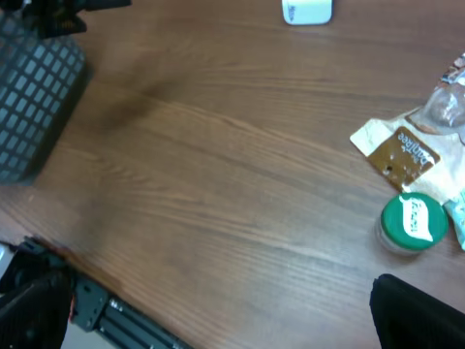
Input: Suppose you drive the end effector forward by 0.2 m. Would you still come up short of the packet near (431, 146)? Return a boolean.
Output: true
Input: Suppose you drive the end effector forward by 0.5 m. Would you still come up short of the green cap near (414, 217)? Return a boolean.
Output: false
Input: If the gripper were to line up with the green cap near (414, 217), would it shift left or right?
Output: right
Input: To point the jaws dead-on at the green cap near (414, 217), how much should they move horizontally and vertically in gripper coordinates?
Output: right by 0.214 m, down by 0.121 m
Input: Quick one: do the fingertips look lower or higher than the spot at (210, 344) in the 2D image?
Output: higher
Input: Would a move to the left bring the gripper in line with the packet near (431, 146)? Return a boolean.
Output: false
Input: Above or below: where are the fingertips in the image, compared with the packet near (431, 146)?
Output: below
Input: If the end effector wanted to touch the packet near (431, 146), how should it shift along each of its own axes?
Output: right by 0.280 m, down by 0.071 m, forward by 0.328 m
